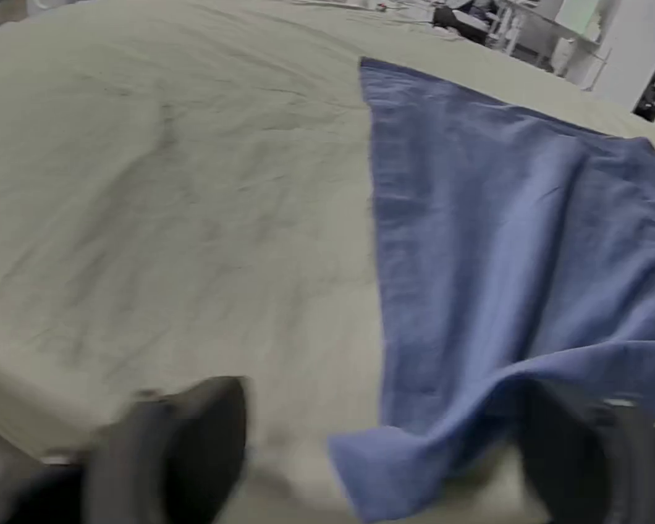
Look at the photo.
Pixel (238, 91) is more remote from the camera than pixel (323, 465) by 0.177 meters.
Pixel (543, 89) is more remote from the camera than pixel (308, 74) by 0.205 meters.
Pixel (307, 82) is more remote from the camera than pixel (356, 362) by 0.186 meters.
Relative to the camera, pixel (474, 494) sits at a depth of 0.112 meters.
The real-world distance between pixel (356, 362) and pixel (238, 91) is approximately 0.265 meters.
A straight line from pixel (323, 465) to pixel (543, 89) would be 0.738 meters long.
The 3D distance between pixel (307, 82) and pixel (474, 494) comes to 0.360 meters.
